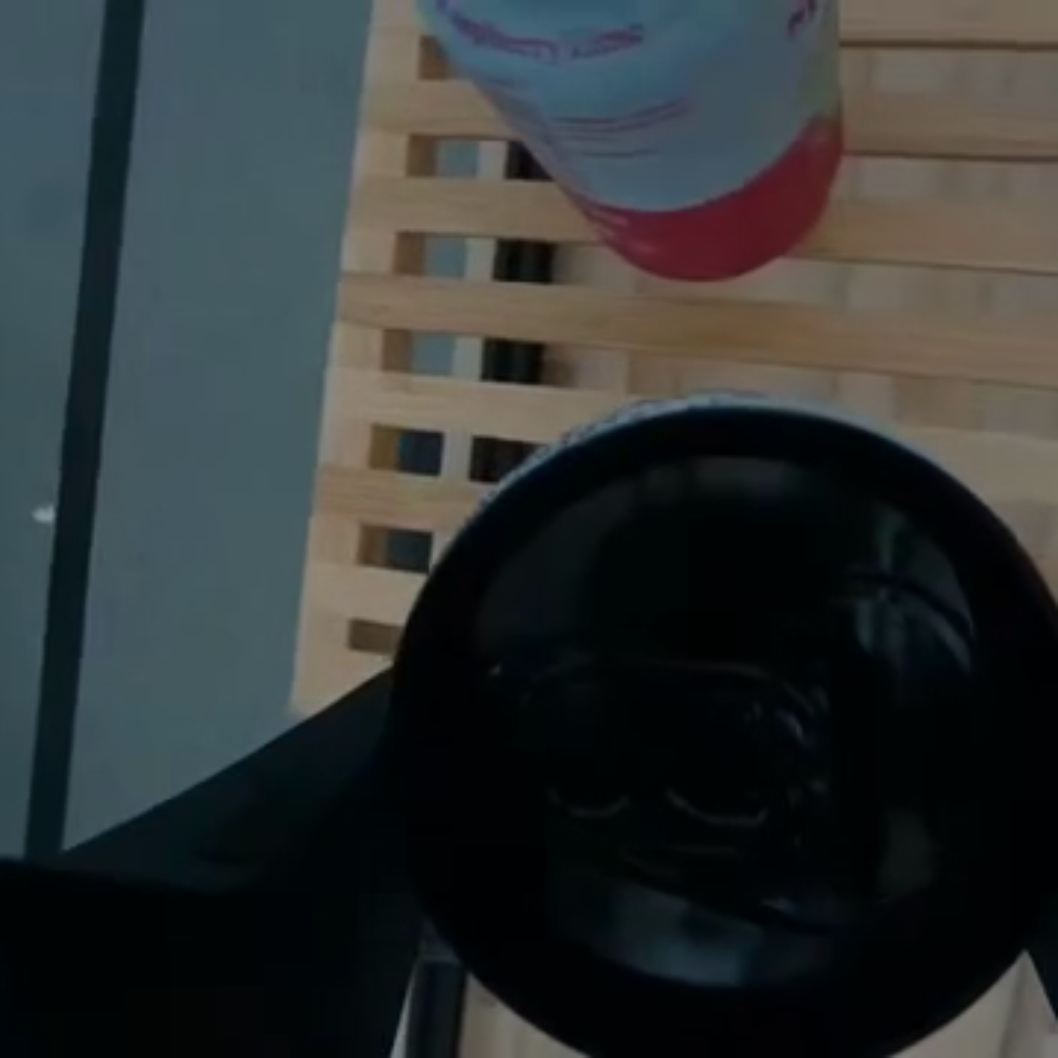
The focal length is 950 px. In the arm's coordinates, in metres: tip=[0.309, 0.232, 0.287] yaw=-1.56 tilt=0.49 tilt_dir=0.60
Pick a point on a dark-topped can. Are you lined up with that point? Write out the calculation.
Dark-topped can: pixel (736, 724)
Where the gripper would land: (734, 704)
Gap right in the picture ≈ 0.006 m
Gap up in the picture ≈ 0.001 m
Picture right, in the arm's axes = (cos(yaw), sin(yaw)) = (cos(-1.56), sin(-1.56)) = (0.011, -1.000)
Picture up, in the arm's axes = (-sin(yaw), cos(yaw)) = (1.000, 0.011)
Move = gap right * picture right + gap up * picture up = 0.006 * (0.011, -1.000) + 0.001 * (1.000, 0.011) = (0.001, -0.006) m
Goal = tip + move = (0.309, 0.232) + (0.001, -0.006) = (0.310, 0.226) m
Length of the move = sqrt(0.001^2 + (-0.006)^2) = 0.006 m
Lined up (within 0.02 m)? 0.006 < 0.02, so yes
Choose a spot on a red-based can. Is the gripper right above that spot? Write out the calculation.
Red-based can: pixel (642, 133)
Where the gripper would land: (734, 704)
Gap right in the picture ≈ -0.020 m
Gap up in the picture ≈ 0.085 m
Picture right, in the arm's axes = (cos(yaw), sin(yaw)) = (cos(-1.56), sin(-1.56)) = (0.011, -1.000)
Picture up, in the arm's axes = (-sin(yaw), cos(yaw)) = (1.000, 0.011)
Move = gap right * picture right + gap up * picture up = -0.020 * (0.011, -1.000) + 0.085 * (1.000, 0.011) = (0.085, 0.021) m
Goal = tip + move = (0.309, 0.232) + (0.085, 0.021) = (0.394, 0.253) m
Length of the move = sqrt(0.085^2 + 0.021^2) = 0.088 m
Lined up (within 0.02 m)? 0.088 >= 0.02, so no
